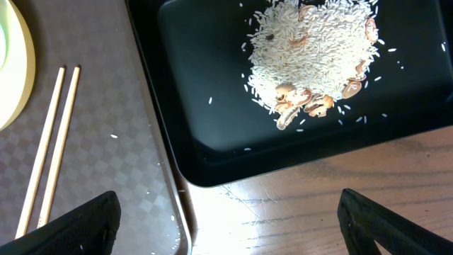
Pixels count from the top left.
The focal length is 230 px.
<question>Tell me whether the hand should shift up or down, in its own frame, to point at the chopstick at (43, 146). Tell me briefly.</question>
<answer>Go down.</answer>
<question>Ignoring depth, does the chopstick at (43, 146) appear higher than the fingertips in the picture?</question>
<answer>Yes.</answer>
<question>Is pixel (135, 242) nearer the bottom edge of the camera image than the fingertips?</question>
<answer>Yes.</answer>
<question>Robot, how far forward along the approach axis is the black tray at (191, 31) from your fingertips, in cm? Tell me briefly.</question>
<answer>Close to 17.0 cm.</answer>
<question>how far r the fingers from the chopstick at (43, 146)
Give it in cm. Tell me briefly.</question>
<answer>Looks like 24.9 cm.</answer>
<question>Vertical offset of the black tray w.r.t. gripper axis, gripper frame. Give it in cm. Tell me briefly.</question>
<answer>6.3 cm up in the wrist view.</answer>
